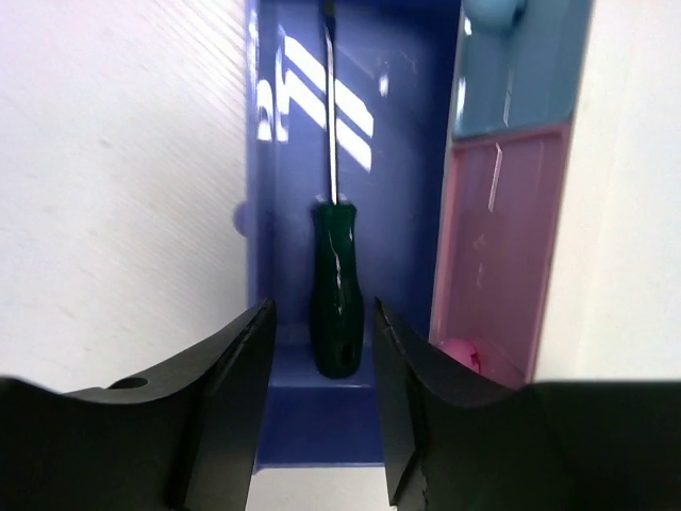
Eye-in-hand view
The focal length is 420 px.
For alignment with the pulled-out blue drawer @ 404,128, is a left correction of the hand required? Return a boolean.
false

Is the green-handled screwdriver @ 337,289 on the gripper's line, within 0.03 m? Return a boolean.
false

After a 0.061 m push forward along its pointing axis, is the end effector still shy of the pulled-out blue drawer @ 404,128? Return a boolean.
true

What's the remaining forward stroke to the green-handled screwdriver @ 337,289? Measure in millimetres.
approx. 53 mm

